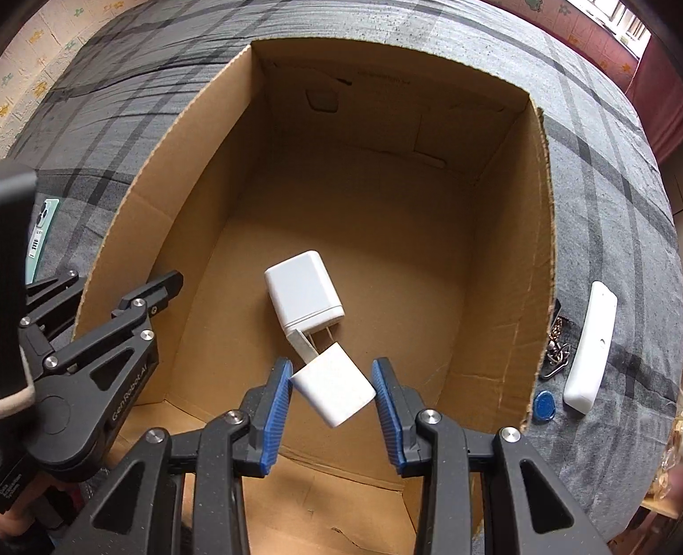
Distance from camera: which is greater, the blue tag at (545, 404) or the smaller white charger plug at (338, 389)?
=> The blue tag.
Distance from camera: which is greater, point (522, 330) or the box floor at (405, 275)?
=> The box floor at (405, 275).
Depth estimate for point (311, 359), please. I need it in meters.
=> ~0.122 meters.
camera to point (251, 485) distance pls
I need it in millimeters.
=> ~120 millimeters.
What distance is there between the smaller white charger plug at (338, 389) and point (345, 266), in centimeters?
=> ~12.0 centimeters.
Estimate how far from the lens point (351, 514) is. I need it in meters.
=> ~0.118 meters.
